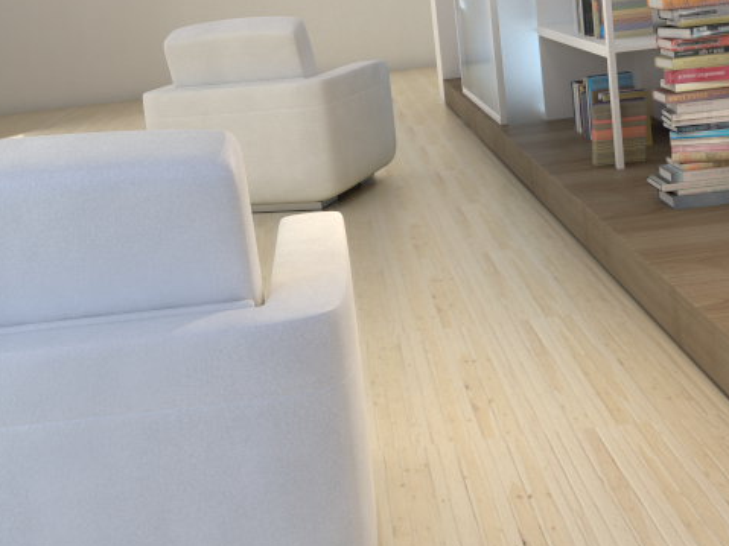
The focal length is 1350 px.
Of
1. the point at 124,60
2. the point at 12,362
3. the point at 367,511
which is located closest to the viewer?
the point at 12,362

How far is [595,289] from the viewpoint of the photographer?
413 centimetres

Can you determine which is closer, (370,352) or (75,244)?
(75,244)

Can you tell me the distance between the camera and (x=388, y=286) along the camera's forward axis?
443 centimetres

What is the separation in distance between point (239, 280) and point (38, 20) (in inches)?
415

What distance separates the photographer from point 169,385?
196cm

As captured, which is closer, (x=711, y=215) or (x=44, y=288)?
(x=44, y=288)

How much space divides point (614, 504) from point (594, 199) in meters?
2.15

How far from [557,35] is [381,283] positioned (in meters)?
2.09

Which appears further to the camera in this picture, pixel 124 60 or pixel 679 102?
pixel 124 60

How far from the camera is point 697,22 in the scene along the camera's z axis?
4209mm

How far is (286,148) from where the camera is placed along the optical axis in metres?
5.73

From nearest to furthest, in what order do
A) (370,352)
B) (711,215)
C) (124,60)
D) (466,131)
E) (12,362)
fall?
(12,362), (370,352), (711,215), (466,131), (124,60)

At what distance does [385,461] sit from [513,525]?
1.46 feet

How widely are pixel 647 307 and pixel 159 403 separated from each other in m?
2.12

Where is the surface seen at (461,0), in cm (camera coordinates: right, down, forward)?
(56, -158, 774)

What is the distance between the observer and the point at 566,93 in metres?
6.65

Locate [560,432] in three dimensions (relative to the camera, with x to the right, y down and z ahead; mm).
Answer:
(427, 346, 3007)

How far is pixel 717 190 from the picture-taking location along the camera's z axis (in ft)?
14.2

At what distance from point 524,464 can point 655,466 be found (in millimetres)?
263

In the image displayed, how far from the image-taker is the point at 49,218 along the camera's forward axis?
1.98 meters

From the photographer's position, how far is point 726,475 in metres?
2.70

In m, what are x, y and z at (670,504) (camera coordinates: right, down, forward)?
(0.57, 0.43, 2.59)
